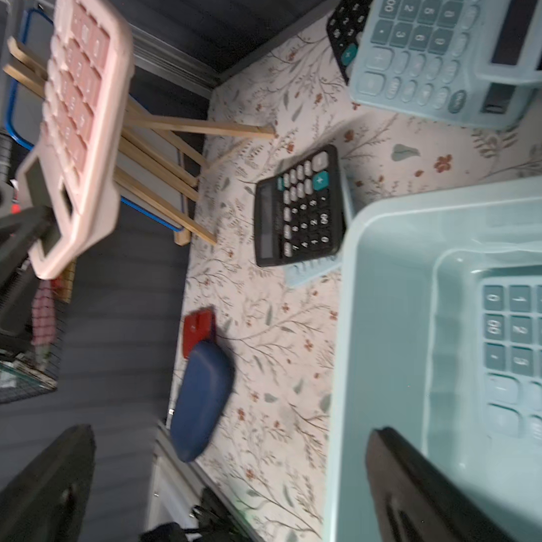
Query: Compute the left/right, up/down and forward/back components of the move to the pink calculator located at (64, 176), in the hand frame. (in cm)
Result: left 10.5, up 3.6 and forward 14.0
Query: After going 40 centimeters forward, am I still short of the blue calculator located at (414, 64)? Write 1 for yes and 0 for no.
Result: 0
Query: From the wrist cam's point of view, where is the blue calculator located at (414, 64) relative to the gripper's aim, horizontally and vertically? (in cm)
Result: right 16.4 and up 9.6
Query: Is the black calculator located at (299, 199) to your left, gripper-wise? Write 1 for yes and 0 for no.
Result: 0
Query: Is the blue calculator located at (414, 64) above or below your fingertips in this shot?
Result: above
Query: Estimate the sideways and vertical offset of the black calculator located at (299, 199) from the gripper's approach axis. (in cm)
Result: right 7.9 and down 4.1
